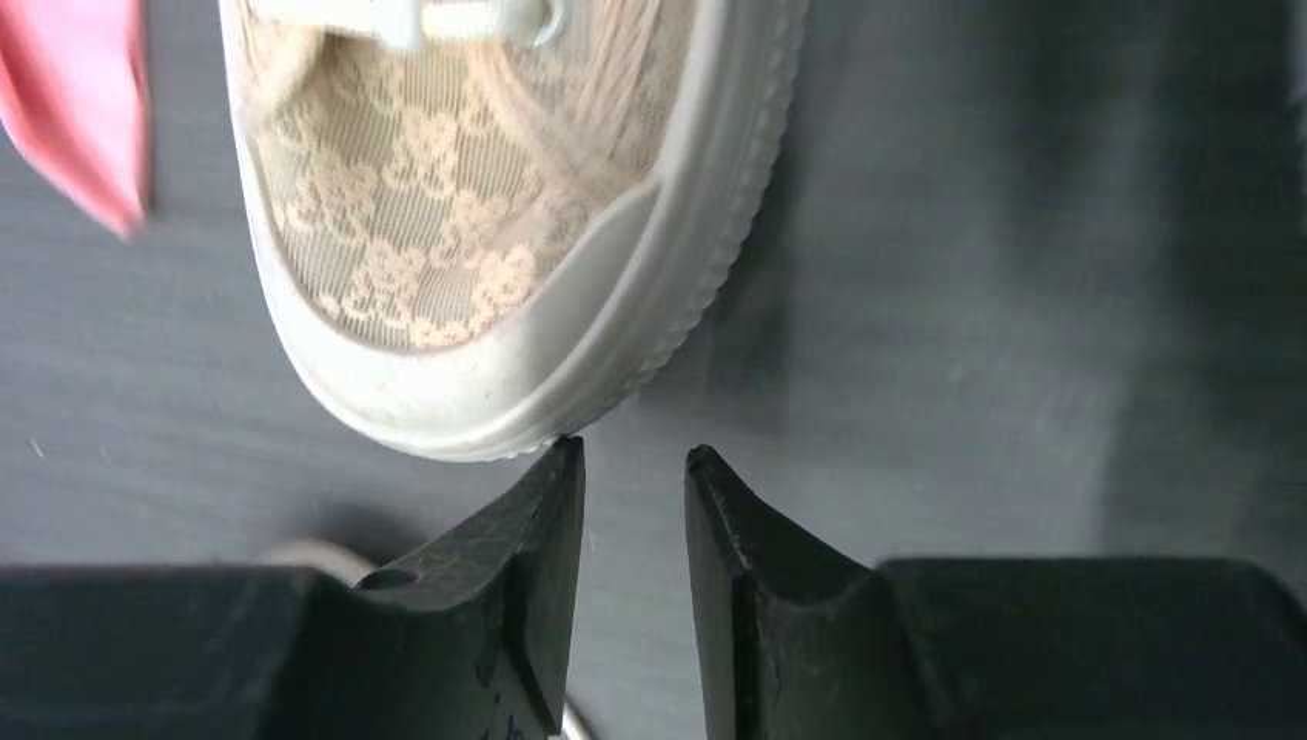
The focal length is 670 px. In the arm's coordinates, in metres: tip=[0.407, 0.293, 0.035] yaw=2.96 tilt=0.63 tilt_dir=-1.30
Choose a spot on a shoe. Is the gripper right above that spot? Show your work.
Shoe: at (506, 153)
Where the gripper would land: (655, 429)
Error right in the image ≈ -0.017 m
Error up in the image ≈ 0.065 m
Image right, in the arm's axes = (cos(yaw), sin(yaw)) = (cos(2.96), sin(2.96)) = (-0.984, 0.181)
Image up, in the arm's axes = (-sin(yaw), cos(yaw)) = (-0.181, -0.984)
Move = error right × image right + error up × image up = -0.017 × (-0.984, 0.181) + 0.065 × (-0.181, -0.984) = (0.005, -0.067) m
Target = tip + move = (0.407, 0.293) + (0.005, -0.067) = (0.412, 0.226) m
Length of the move = √(0.005² + (-0.067)²) = 0.067 m
Lined up (within 0.02 m)? 0.067 ≥ 0.02, so no
